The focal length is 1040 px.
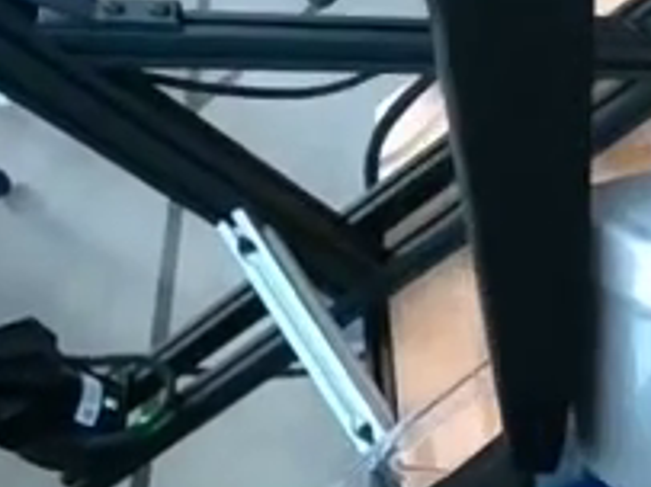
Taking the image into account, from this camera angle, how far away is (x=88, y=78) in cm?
52.7

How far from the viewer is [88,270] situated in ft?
10.624

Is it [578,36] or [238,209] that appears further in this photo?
[238,209]

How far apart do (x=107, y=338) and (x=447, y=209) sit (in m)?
2.412

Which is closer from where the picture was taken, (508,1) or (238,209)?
(508,1)

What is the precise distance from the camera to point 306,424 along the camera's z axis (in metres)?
2.125

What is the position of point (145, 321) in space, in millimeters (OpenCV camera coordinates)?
(-428, 200, 2810)

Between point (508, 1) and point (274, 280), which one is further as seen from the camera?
point (274, 280)

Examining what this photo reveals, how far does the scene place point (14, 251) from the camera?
12.292 feet

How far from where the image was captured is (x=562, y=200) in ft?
0.247

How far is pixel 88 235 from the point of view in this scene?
3379mm

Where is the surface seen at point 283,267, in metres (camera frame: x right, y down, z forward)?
(-0.019, 0.013, 0.580)

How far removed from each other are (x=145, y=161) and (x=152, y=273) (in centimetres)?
239.3

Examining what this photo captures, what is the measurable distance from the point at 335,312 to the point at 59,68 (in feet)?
0.638

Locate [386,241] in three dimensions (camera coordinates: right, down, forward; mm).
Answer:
(38, -1, 636)

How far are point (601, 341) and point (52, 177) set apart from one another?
3.880 metres

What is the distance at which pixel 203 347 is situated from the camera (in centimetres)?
73.5

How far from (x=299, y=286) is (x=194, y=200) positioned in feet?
0.228

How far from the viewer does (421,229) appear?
620 mm

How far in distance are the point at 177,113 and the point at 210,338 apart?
218mm

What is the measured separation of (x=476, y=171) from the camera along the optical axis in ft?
0.248
